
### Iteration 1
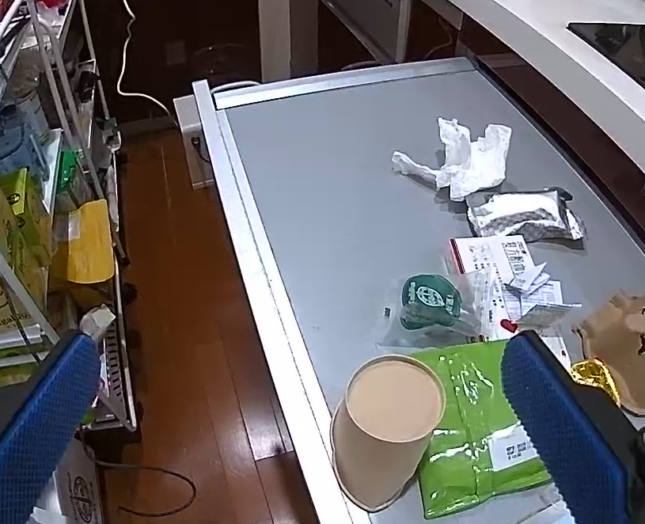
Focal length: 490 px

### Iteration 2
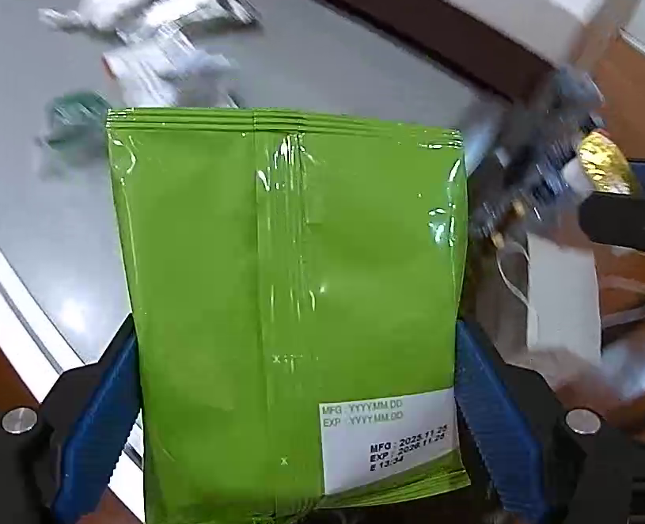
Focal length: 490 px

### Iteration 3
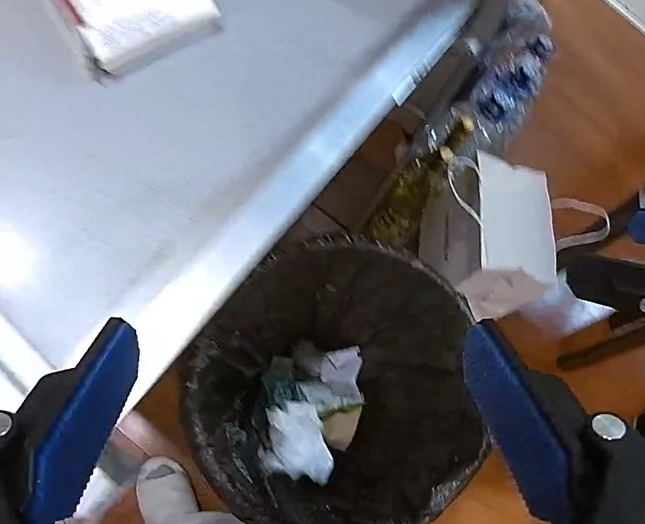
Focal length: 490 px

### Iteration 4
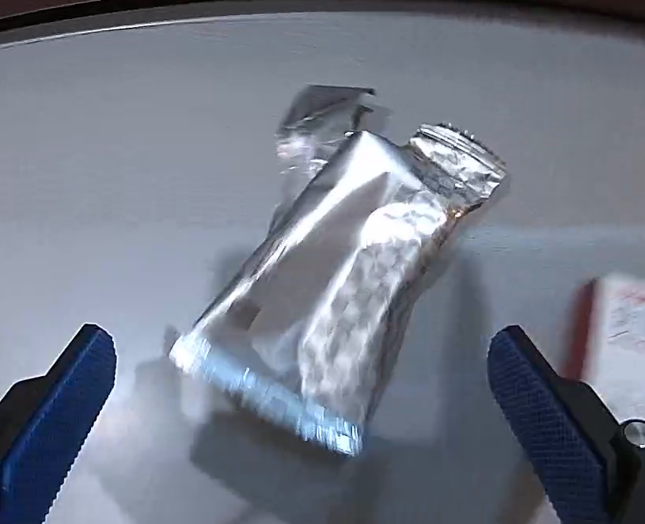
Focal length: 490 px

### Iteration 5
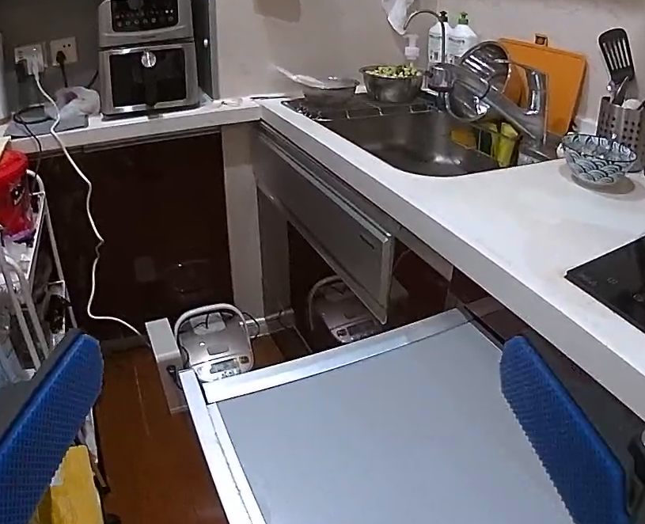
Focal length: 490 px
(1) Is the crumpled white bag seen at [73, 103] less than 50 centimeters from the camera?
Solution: no
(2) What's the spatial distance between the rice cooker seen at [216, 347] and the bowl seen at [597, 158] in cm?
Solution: 112.0 centimeters
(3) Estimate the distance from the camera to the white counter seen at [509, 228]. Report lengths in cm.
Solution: 62.1 centimeters
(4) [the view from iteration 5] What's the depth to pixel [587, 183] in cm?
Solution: 77.1 centimeters
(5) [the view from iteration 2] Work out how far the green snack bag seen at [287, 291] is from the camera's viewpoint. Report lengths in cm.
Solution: 10.9 centimeters
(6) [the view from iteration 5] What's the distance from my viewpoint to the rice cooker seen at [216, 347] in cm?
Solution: 140.2 centimeters
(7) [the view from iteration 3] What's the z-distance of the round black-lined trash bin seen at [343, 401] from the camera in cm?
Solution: 58.7 centimeters
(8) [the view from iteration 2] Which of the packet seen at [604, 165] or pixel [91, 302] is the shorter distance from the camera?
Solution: the packet seen at [604, 165]
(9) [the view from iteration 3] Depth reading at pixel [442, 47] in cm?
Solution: 26.2 centimeters
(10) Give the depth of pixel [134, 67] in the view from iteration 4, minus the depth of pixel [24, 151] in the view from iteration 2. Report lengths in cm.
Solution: -10.5 centimeters
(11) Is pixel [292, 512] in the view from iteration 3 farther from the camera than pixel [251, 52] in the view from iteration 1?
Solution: no
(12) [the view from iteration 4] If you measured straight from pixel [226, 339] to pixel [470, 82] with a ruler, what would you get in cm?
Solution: 14.1 centimeters
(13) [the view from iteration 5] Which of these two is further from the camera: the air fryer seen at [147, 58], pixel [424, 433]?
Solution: the air fryer seen at [147, 58]
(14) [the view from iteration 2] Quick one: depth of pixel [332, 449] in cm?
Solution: 10.7 centimeters
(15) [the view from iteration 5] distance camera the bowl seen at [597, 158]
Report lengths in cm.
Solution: 70.5 centimeters
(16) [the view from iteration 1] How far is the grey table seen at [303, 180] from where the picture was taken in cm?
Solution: 46.6 centimeters
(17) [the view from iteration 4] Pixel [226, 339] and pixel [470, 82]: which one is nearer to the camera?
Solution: pixel [226, 339]
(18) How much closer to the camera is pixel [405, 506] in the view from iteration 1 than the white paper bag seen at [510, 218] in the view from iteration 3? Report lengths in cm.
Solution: 52.5 centimeters
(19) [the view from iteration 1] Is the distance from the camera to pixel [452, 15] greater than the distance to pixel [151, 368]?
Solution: no
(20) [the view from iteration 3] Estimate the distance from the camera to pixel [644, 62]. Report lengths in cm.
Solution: 169.7 centimeters
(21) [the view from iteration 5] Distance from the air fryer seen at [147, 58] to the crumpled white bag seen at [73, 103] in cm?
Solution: 27.2 centimeters
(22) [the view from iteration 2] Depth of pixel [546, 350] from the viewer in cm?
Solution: 78.2 centimeters
